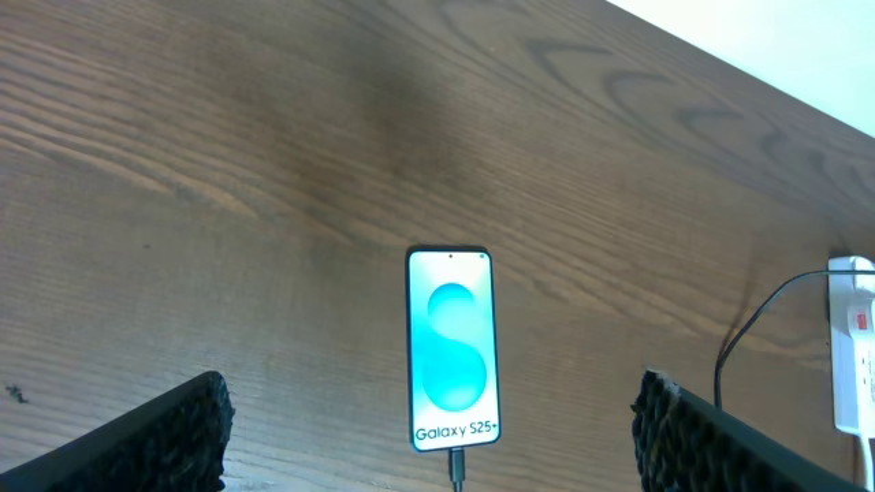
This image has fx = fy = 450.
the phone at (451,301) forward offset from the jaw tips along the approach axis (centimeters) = 23.9
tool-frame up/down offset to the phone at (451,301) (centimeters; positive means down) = 13.0
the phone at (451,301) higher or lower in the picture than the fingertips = higher
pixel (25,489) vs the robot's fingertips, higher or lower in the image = lower
